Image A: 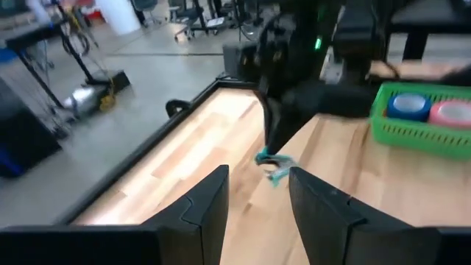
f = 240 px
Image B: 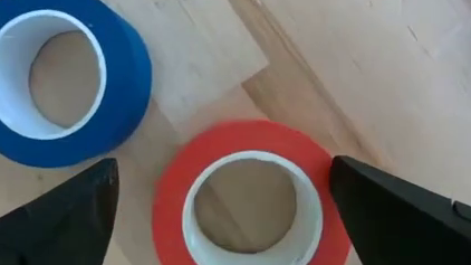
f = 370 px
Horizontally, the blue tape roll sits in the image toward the left.
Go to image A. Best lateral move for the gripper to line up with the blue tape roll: right.
